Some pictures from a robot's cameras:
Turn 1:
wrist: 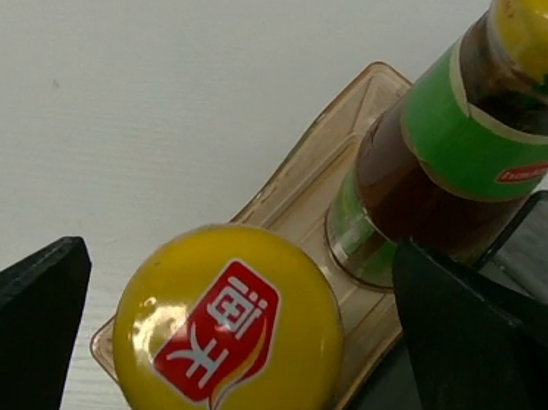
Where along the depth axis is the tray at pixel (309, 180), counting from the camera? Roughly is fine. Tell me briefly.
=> Roughly 270 mm.
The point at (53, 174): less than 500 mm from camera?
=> Yep.
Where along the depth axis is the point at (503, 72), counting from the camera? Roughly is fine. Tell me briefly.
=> About 114 mm.
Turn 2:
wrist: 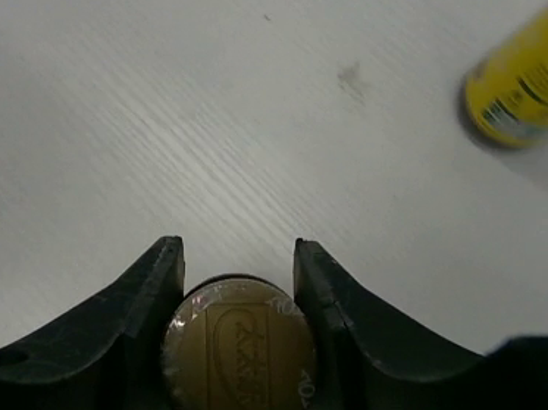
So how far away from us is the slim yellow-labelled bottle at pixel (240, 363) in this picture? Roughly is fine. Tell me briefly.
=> I'd estimate 99 mm.
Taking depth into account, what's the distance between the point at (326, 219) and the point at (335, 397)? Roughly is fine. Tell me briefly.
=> Somewhere around 169 mm.
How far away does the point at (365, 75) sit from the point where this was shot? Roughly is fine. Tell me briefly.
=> Depth: 264 mm.
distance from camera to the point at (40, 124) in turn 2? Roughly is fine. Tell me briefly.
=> That's 257 mm.
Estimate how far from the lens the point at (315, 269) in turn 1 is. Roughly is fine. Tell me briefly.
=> Depth: 87 mm.
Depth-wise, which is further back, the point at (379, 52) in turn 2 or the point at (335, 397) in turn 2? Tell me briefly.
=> The point at (379, 52) in turn 2, it's more distant.
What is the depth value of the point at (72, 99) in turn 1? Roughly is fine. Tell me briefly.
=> The point at (72, 99) in turn 1 sits about 295 mm away.
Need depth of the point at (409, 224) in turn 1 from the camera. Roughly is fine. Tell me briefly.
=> Its depth is about 178 mm.
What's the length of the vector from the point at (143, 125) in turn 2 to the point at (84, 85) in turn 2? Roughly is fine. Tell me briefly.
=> It's about 34 mm.
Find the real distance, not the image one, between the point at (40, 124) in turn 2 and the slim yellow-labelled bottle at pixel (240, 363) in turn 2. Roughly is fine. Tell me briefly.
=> Straight line: 199 mm.
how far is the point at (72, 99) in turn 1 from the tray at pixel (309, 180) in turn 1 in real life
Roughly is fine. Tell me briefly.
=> Somewhere around 132 mm.
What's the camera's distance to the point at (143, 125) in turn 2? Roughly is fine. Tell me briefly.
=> About 259 mm from the camera.
